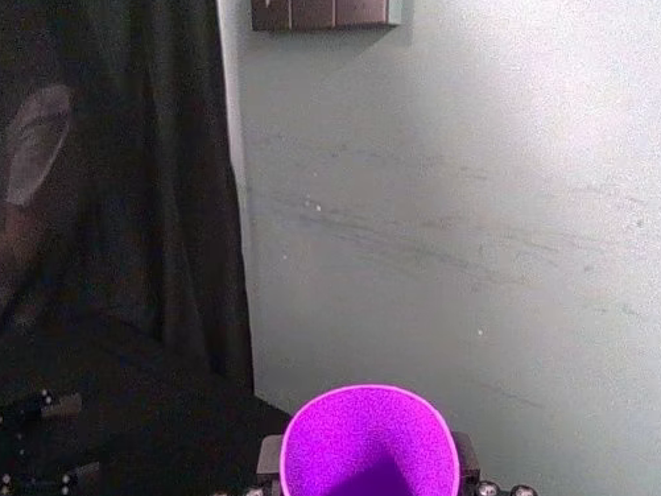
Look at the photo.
How far is the surface at <182, 288> from where the picture was taken, in mm? A rough figure will do. Return JSON.
=> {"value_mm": 1011}
Under 2000 millimetres from the camera, the surface at <292, 401>? Return JSON.
=> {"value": true}
How much deeper does the surface at <384, 327> sit in the image than the surface at <426, 34>, in mm? A rough figure will do. Return JSON.
=> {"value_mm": 178}
